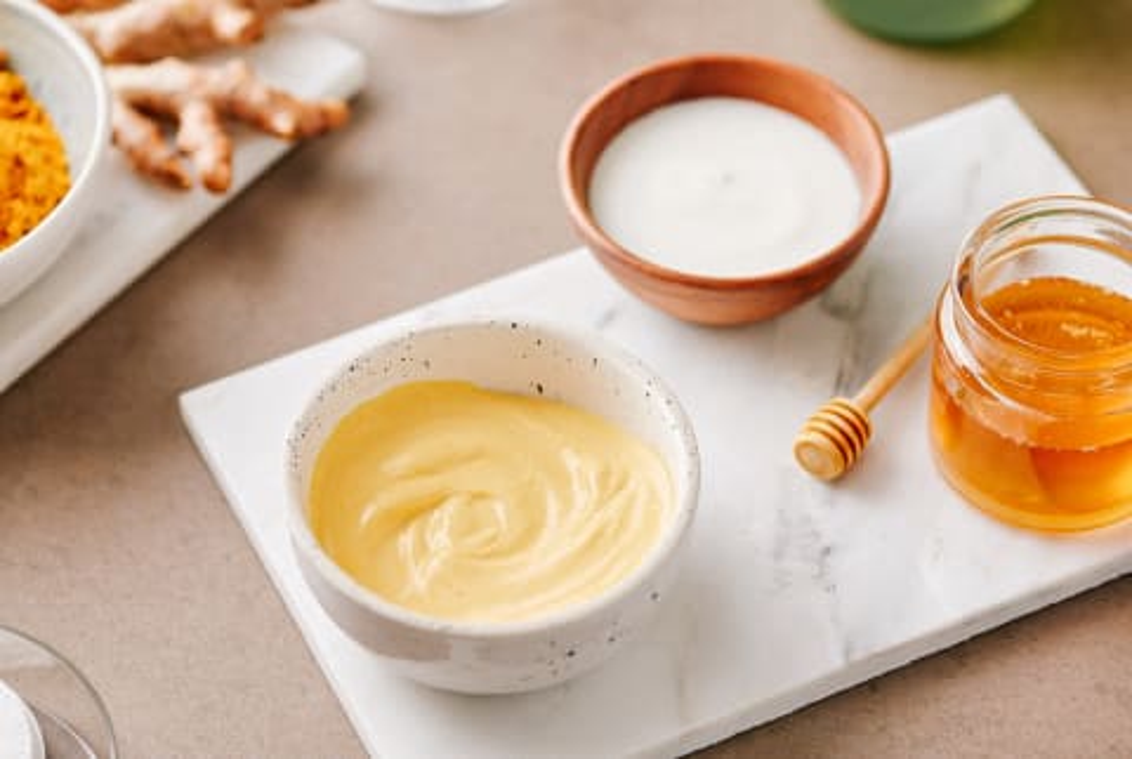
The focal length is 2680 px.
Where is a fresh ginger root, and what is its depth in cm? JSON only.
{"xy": [203, 116], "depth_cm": 89.6}
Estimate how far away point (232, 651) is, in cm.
78.1
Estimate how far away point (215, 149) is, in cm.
88.4
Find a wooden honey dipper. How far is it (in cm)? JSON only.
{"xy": [850, 416], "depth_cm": 79.9}
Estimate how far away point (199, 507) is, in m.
0.82
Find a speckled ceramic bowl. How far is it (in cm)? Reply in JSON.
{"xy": [508, 373], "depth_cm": 78.1}
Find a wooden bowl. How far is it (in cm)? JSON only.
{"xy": [744, 86], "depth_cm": 87.3}
